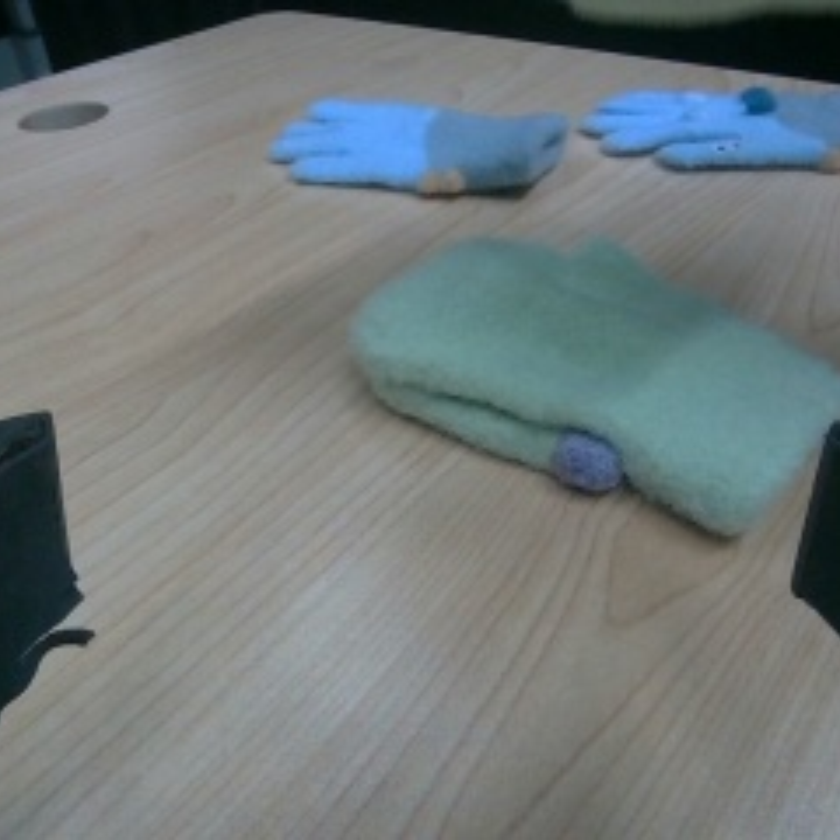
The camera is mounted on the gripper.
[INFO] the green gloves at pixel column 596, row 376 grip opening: 10.7 cm
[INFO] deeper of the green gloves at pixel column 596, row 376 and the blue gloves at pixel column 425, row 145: the blue gloves
